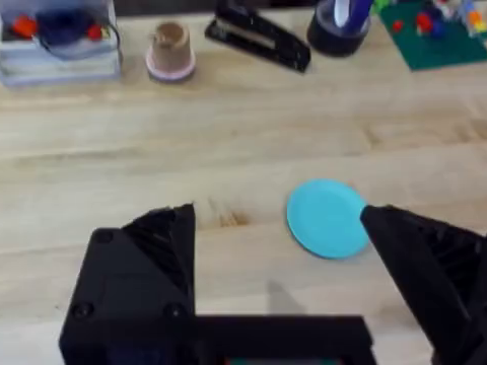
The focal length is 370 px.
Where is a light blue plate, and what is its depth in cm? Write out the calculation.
Pixel: (327, 206)
Edges: (328, 179), (328, 258)
Span in pixels = 258 - 179 = 79 px
True span: about 11.2 cm
Distance = focal length * true span / span in pixels = 370 * 11.2 / 79 = 52.5 cm
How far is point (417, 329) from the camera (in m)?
0.45
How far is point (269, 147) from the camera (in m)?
0.55
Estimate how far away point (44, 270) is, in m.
0.46
